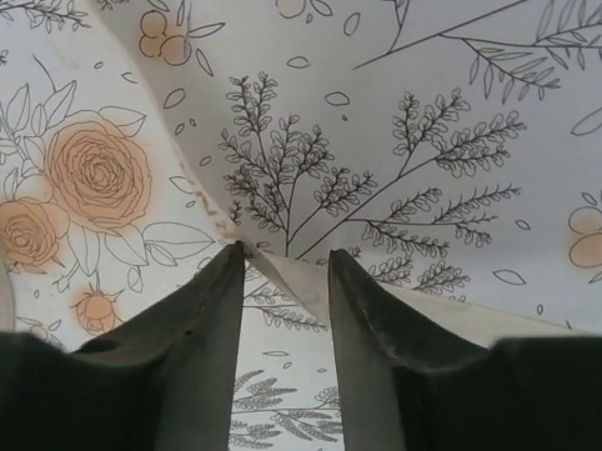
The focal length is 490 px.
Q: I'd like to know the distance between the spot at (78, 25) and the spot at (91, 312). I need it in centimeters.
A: 10.4
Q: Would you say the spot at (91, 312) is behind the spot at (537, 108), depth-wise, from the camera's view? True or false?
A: true
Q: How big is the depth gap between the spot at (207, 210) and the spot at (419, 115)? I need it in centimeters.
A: 2.3
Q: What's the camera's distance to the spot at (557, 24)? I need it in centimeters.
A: 12.3
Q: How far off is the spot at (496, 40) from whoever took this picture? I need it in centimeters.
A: 12.7
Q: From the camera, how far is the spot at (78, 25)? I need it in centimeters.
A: 14.3
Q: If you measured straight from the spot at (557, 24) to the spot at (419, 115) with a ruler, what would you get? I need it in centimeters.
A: 4.1
